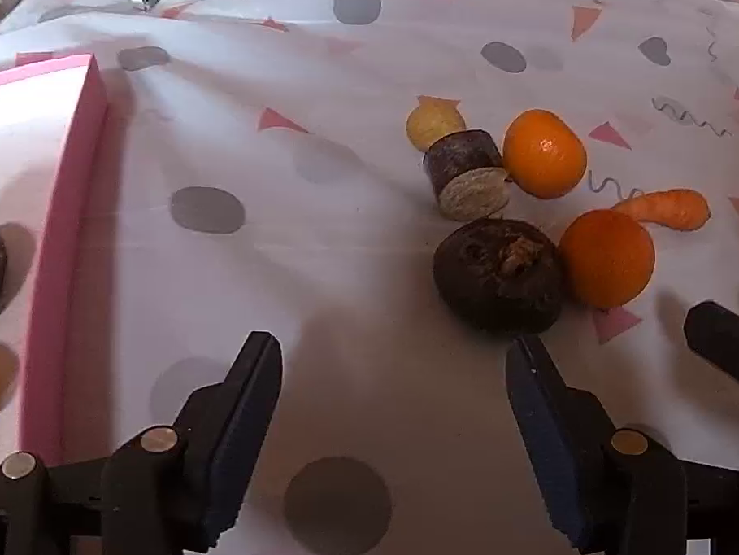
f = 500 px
the dark round fruit at <497, 273> real width (centimetres)	4.5
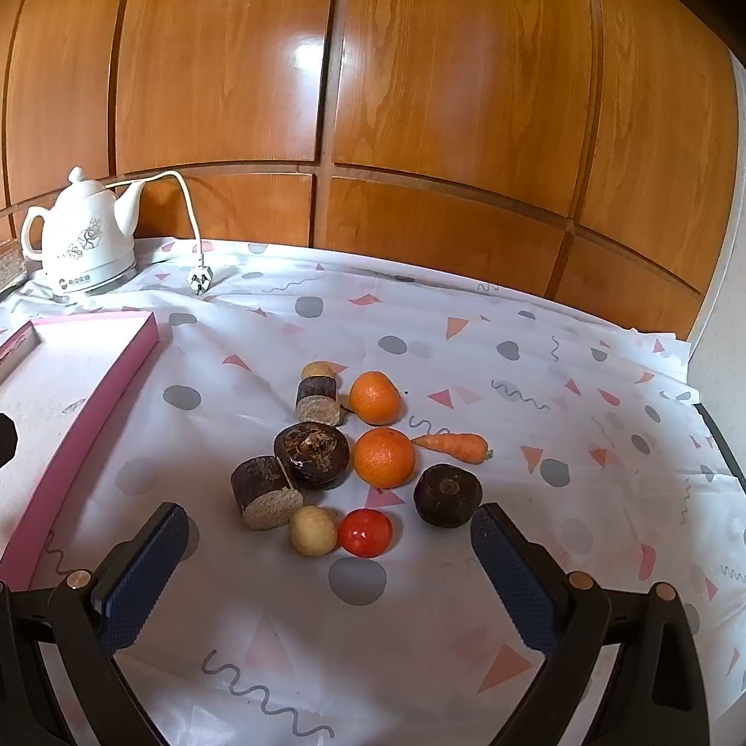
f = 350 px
the red tomato real width (centimetres)	2.7
